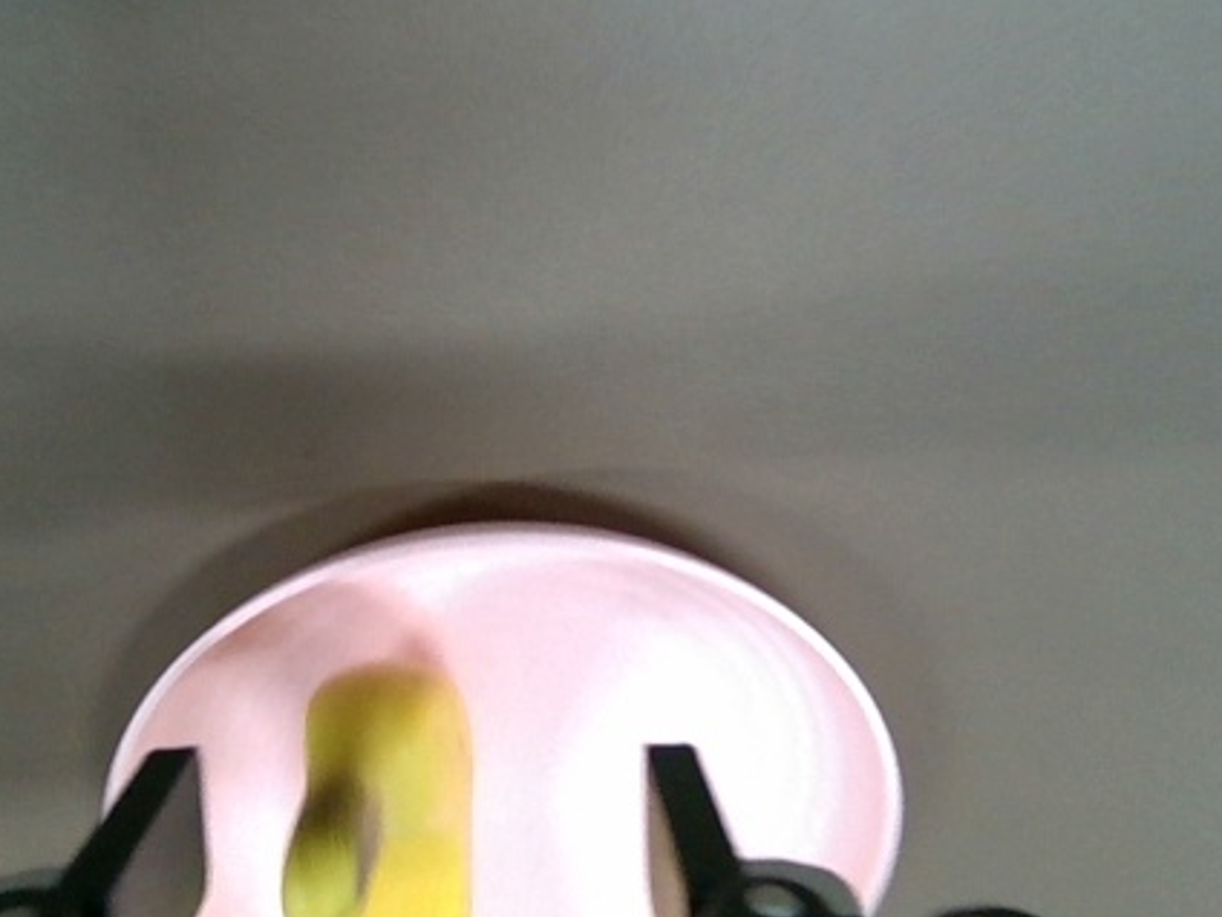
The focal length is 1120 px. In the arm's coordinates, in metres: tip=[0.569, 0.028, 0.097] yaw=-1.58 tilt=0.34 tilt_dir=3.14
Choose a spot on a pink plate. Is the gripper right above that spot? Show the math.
Pink plate: at (747, 690)
Going straight down, the gripper lands at: (441, 470)
Gap right in the image: about 0.071 m
Gap up in the image: about -0.055 m
Image right, in the arm's axes = (cos(yaw), sin(yaw)) = (cos(-1.58), sin(-1.58)) = (-0.009, -1.000)
Image up, in the arm's axes = (-sin(yaw), cos(yaw)) = (1.000, -0.009)
Move = gap right * image right + gap up * image up = 0.071 * (-0.009, -1.000) + (-0.055) * (1.000, -0.009) = (-0.056, -0.071) m
Goal = tip + move = (0.569, 0.028) + (-0.056, -0.071) = (0.513, -0.043) m
Distance to move = sqrt((-0.056)^2 + (-0.071)^2) = 0.090 m
Lined up (within 0.02 m)? 0.090 >= 0.02, so no
